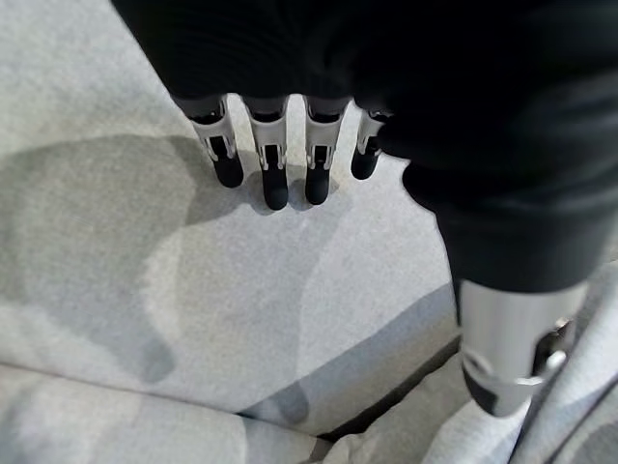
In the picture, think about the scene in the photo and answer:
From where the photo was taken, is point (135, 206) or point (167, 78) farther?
point (135, 206)

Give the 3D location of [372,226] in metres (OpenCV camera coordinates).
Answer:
(0.041, -0.017, 0.220)

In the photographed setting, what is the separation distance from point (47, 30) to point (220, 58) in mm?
132

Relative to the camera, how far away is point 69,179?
158 mm

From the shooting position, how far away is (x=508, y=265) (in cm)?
6.7

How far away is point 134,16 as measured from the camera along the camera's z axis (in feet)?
0.208

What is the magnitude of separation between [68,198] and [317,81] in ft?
0.516

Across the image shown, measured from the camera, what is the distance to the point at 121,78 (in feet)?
0.487

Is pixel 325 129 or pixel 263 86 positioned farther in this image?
pixel 325 129

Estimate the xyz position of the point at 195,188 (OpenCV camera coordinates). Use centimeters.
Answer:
(-7.1, -3.6, 17.8)

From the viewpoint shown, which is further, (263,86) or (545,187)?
(263,86)

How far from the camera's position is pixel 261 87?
0.078 metres

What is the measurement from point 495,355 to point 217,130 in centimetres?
12.0

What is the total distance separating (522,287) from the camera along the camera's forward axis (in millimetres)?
66

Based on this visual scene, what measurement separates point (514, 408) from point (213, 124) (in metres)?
0.138

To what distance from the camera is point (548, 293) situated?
0.210ft

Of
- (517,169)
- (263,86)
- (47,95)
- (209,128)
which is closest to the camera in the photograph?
(517,169)

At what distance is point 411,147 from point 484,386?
2.63 inches

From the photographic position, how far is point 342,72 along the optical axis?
6.4 centimetres

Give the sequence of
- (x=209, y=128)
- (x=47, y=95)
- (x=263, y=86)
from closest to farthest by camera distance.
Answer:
(x=263, y=86) → (x=209, y=128) → (x=47, y=95)

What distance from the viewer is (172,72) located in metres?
0.077

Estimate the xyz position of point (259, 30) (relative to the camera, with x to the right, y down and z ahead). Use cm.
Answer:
(-1.1, -4.4, 6.1)
